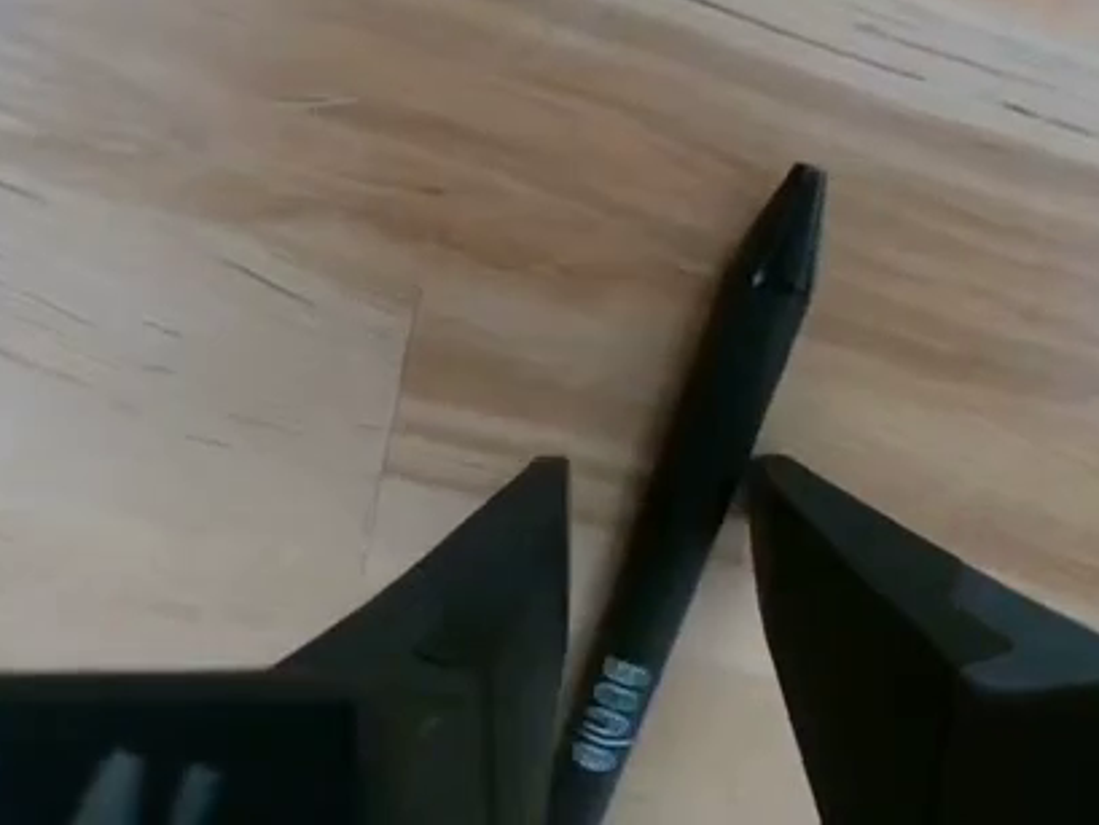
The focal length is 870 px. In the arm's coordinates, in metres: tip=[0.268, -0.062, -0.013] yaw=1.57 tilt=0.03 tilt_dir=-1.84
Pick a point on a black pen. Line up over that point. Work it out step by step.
Black pen: pixel (761, 305)
Spot straight below the gripper: (670, 490)
Error right in the image ≈ 0.009 m
Error up in the image ≈ 0.025 m
Image right, in the arm's axes = (cos(yaw), sin(yaw)) = (cos(1.57), sin(1.57)) = (0.001, 1.000)
Image up, in the arm's axes = (-sin(yaw), cos(yaw)) = (-1.000, 0.001)
Move = error right × image right + error up × image up = 0.009 × (0.001, 1.000) + 0.025 × (-1.000, 0.001) = (-0.025, 0.009) m
Goal = tip + move = (0.268, -0.062) + (-0.025, 0.009) = (0.243, -0.053) m
Length of the move = √((-0.025)² + 0.009²) = 0.027 m
Lined up already (within 0.02 m)? 0.027 ≥ 0.02, so no
